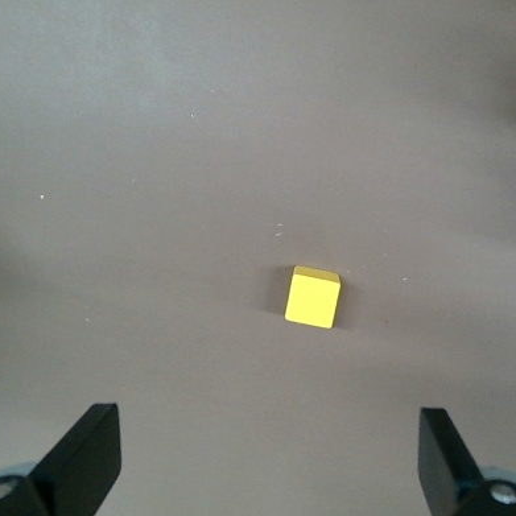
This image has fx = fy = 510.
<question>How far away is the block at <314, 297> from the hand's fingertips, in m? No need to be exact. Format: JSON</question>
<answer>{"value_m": 0.36}</answer>
